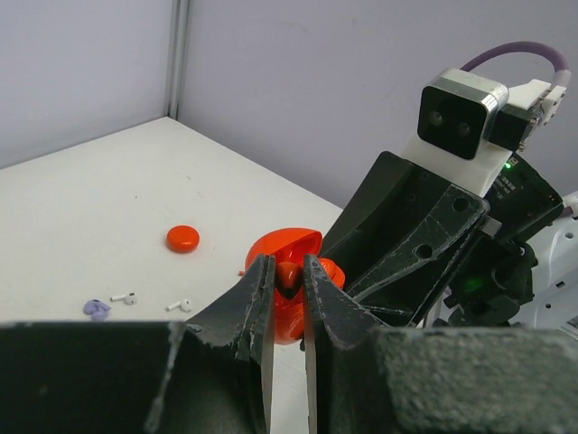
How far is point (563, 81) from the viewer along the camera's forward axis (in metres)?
0.204

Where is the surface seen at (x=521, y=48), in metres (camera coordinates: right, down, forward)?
(0.166, -0.123, 0.250)

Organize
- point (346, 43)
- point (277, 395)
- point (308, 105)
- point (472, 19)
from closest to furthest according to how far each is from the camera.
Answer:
point (277, 395)
point (472, 19)
point (346, 43)
point (308, 105)

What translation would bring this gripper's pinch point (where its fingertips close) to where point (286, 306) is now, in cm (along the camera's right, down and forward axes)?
(-0.1, 1.8, 0.1)

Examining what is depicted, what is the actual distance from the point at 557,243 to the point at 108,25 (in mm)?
741

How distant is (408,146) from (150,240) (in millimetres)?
429

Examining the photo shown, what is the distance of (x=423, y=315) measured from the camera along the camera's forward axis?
208 mm

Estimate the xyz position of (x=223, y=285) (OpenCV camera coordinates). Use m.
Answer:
(-0.096, 0.094, 0.513)

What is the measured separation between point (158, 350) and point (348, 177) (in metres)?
0.753

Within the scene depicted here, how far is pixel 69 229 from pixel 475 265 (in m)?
0.523

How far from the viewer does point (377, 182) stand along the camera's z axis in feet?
0.706

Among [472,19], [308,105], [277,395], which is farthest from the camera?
[308,105]

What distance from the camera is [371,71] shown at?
65.3cm

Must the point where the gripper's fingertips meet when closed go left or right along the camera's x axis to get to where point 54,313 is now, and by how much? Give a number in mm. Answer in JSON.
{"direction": "left", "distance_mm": 275}

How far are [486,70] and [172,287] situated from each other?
23.36 inches

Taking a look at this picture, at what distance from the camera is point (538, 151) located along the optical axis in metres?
0.597

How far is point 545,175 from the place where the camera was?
60.6 cm

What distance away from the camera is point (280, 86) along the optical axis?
742 mm

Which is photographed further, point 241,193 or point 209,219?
point 241,193

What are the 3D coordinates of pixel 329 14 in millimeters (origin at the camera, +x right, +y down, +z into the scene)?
(73, -375, 641)

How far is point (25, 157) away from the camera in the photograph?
61.0cm

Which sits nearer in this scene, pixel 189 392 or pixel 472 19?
pixel 189 392

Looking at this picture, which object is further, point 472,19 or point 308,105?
point 308,105

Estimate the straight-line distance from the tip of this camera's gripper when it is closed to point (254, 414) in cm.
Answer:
7.9

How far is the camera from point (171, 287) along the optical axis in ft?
1.592

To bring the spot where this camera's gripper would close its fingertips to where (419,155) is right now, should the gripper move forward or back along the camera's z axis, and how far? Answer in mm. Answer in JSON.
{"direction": "forward", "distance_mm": 77}

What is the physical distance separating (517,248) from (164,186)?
0.556 m
